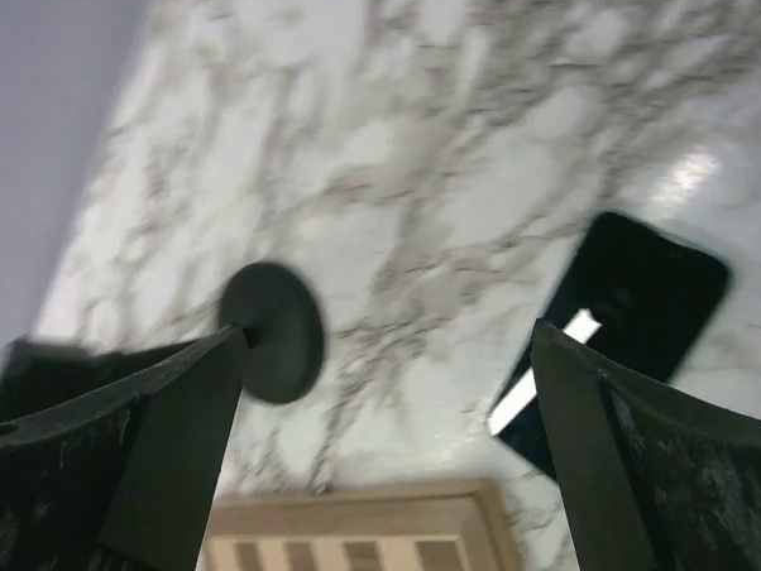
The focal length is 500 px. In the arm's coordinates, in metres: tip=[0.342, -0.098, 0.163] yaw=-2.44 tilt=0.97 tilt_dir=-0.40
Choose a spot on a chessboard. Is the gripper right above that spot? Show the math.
Chessboard: at (448, 526)
Spot straight below the gripper: (545, 294)
Gap right in the image ≈ -0.050 m
Gap up in the image ≈ -0.138 m
Image right, in the arm's axes = (cos(yaw), sin(yaw)) = (cos(-2.44), sin(-2.44)) = (-0.764, -0.645)
Image up, in the arm's axes = (-sin(yaw), cos(yaw)) = (0.645, -0.764)
Move = gap right × image right + gap up × image up = -0.050 × (-0.764, -0.645) + (-0.138) × (0.645, -0.764) = (-0.051, 0.138) m
New position = tip + move = (0.342, -0.098) + (-0.051, 0.138) = (0.291, 0.040) m
Distance to move = √((-0.051)² + 0.138²) = 0.147 m
Lined up (within 0.02 m)? 0.147 ≥ 0.02, so no
